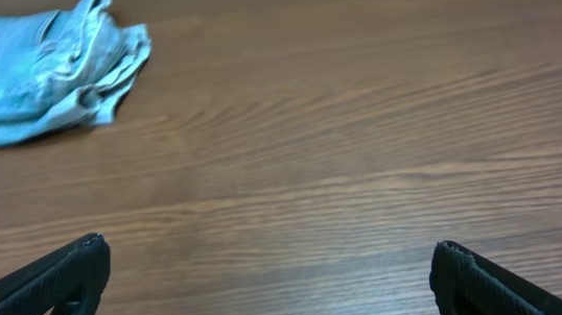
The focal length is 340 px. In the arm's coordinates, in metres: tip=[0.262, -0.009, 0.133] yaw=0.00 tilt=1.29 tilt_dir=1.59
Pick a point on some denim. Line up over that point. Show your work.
Denim: at (38, 70)
Spot straight below the gripper: below the image
Error right in the image ≈ -0.278 m
Error up in the image ≈ 0.286 m
Image right, in the arm's axes = (cos(yaw), sin(yaw)) = (cos(0.00), sin(0.00)) = (1.000, 0.000)
Image up, in the arm's axes = (-sin(yaw), cos(yaw)) = (0.000, 1.000)
Move = error right * image right + error up * image up = -0.278 * (1.000, 0.000) + 0.286 * (0.000, 1.000) = (-0.278, 0.286) m
Target = tip + move = (0.262, -0.009) + (-0.278, 0.286) = (-0.016, 0.277) m
Distance to move = sqrt((-0.278)^2 + 0.286^2) = 0.399 m
Lined up to begin with (within 0.02 m)? 0.399 >= 0.02, so no
